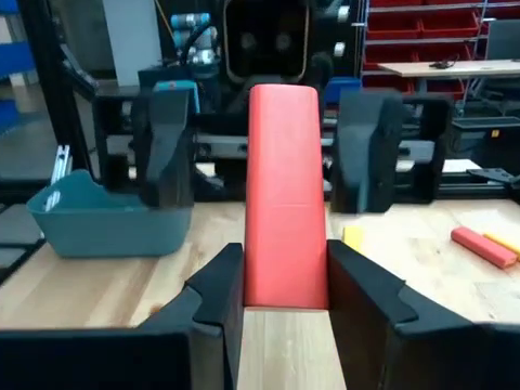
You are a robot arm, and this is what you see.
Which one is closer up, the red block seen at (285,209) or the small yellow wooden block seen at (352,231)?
The red block
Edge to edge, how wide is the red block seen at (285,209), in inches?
~0.9 inches
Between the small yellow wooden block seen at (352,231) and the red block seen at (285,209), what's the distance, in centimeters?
~39.6 centimeters
